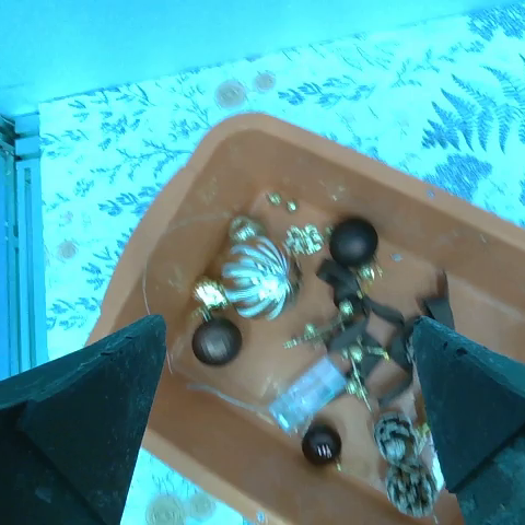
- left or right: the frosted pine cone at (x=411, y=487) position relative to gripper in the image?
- right
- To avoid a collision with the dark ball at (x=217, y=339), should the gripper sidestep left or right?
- right
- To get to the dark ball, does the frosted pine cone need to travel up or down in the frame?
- up
